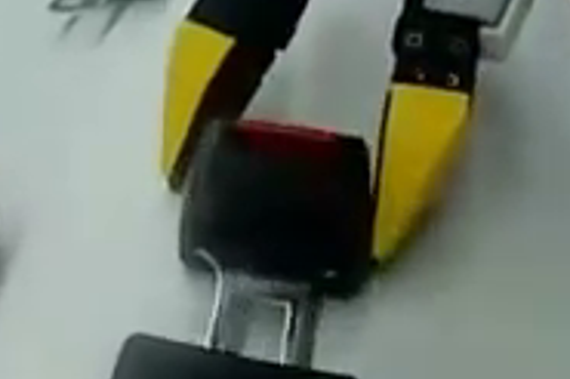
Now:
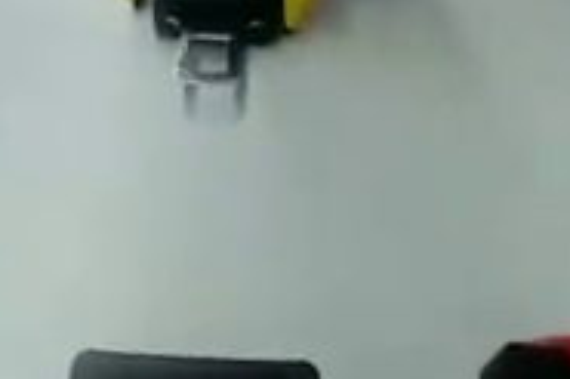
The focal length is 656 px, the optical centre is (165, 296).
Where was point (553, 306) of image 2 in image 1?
hidden
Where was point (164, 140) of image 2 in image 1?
[12, 49]
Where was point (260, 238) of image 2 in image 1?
[42, 113]
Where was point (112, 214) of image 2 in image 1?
out of view
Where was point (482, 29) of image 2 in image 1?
out of view
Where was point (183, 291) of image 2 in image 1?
out of view
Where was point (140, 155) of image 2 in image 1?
out of view
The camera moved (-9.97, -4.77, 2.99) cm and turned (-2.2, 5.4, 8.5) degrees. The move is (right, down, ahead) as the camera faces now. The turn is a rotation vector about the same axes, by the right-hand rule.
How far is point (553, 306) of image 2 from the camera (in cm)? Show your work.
In image 1: hidden, so can't triangulate
Depth ≈ 17.0 cm
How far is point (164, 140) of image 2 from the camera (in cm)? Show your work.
In image 1: (12, 49)
Lens distortion: too large to triangulate
Depth ≈ 20.8 cm
